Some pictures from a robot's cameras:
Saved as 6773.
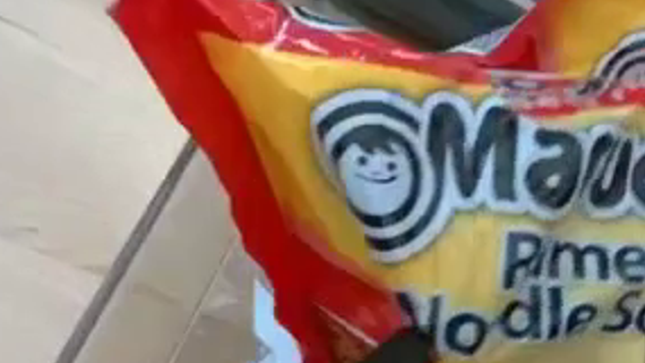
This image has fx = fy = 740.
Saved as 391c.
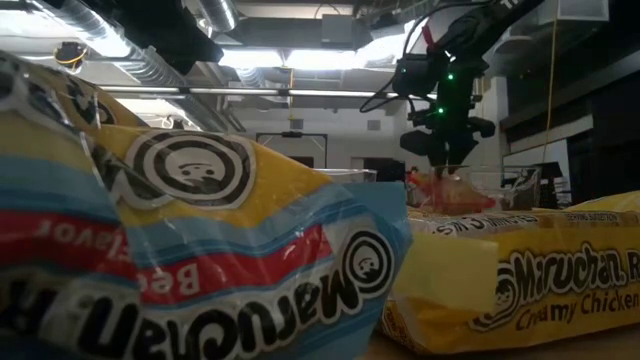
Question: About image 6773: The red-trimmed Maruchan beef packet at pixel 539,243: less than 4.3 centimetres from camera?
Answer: nope

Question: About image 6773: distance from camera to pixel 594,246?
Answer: 10.0 centimetres

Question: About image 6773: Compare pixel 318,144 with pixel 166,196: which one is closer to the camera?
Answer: pixel 318,144

